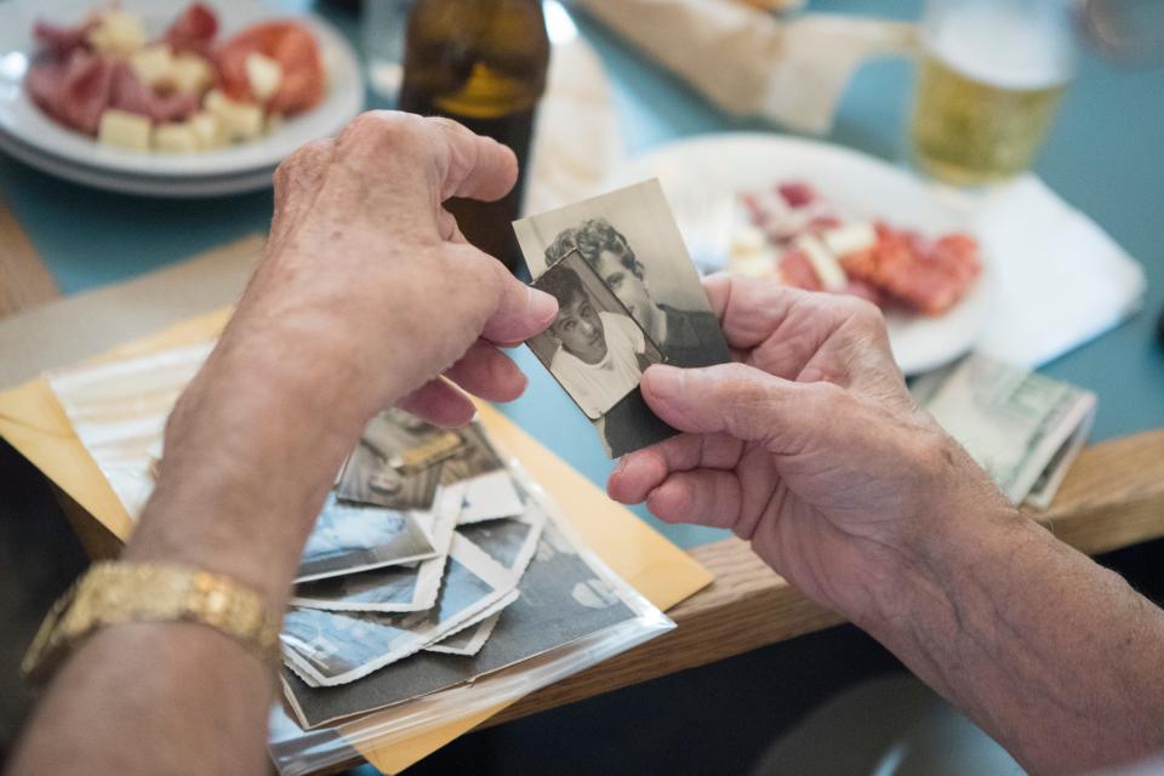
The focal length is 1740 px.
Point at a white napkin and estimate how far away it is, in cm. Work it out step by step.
Location: (1049, 274)
Opposite edges: (1003, 187), (1083, 342)
Size in the image = sqrt((1083 - 1003)**2 + (342 - 187)**2) = 174 px
Physical size ~ 9.0 cm
Depth = focal length * physical size / size in the image = 1740 * 9.0 / 174 = 90.0 cm
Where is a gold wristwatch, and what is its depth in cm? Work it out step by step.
Location: (152, 605)
Opposite edges: (45, 617), (278, 612)
Size in the image = sqrt((278 - 45)**2 + (617 - 612)**2) = 233 px
Physical size ~ 6.9 cm
Depth = focal length * physical size / size in the image = 1740 * 6.9 / 233 = 51.5 cm
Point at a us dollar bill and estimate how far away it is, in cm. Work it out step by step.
Location: (1011, 421)
Opposite edges: (926, 375), (1072, 460)
Size in the image = sqrt((1072 - 926)**2 + (460 - 375)**2) = 169 px
Physical size ~ 7.6 cm
Depth = focal length * physical size / size in the image = 1740 * 7.6 / 169 = 78.2 cm
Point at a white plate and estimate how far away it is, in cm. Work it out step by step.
Location: (848, 194)
Opposite edges: (673, 143), (986, 307)
Size in the image = sqrt((986 - 673)**2 + (307 - 143)**2) = 353 px
Physical size ~ 18.3 cm
Depth = focal length * physical size / size in the image = 1740 * 18.3 / 353 = 90.2 cm
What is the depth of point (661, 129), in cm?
94.2
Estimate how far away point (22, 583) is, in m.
0.657
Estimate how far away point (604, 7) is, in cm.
100.2
